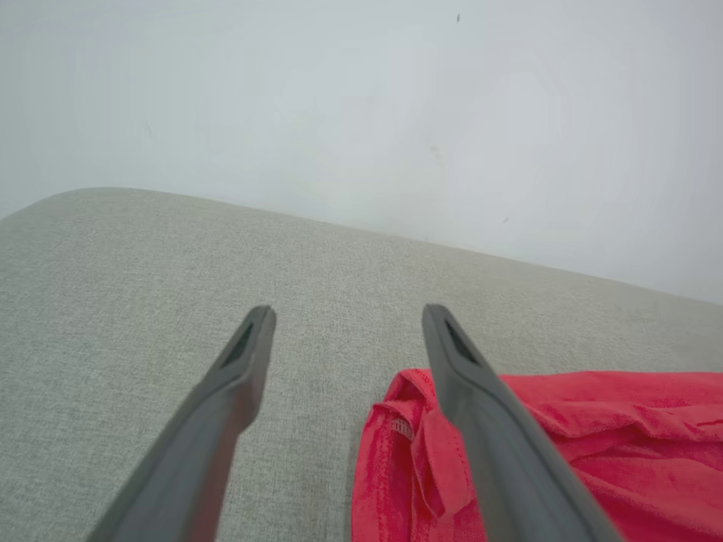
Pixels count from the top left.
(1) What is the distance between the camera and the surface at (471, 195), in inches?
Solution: 22.7
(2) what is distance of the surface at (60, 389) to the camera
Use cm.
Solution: 18.6
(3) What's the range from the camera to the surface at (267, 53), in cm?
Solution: 45.3
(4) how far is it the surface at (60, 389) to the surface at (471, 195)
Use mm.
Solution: 543
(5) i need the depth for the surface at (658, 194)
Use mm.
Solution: 595
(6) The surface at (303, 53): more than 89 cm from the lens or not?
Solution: no
